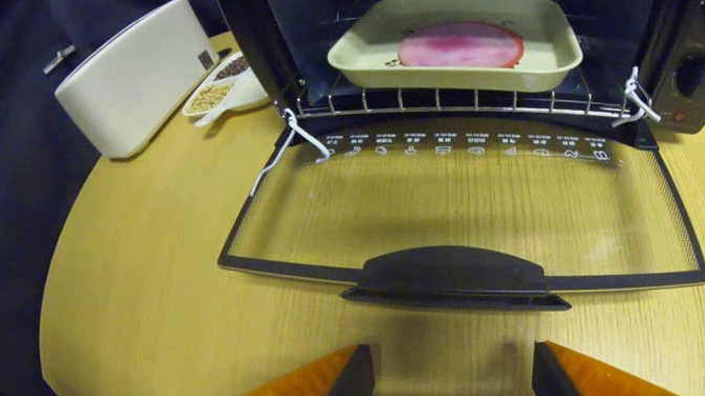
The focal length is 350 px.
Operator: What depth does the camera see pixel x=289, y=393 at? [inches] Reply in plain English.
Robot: Measured from the camera, pixel x=289, y=393 is 4.1 in away.
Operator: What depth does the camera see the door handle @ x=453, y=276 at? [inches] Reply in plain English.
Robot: Measured from the camera, the door handle @ x=453, y=276 is 6.7 in away.
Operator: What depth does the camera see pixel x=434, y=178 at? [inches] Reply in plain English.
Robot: Measured from the camera, pixel x=434, y=178 is 8.7 in away.
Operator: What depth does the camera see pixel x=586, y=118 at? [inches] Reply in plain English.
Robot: Measured from the camera, pixel x=586, y=118 is 7.4 in away.
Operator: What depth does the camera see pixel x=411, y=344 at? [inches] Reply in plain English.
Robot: Measured from the camera, pixel x=411, y=344 is 6.4 in away.
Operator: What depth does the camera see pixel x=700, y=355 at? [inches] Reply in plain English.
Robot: Measured from the camera, pixel x=700, y=355 is 3.7 in away.
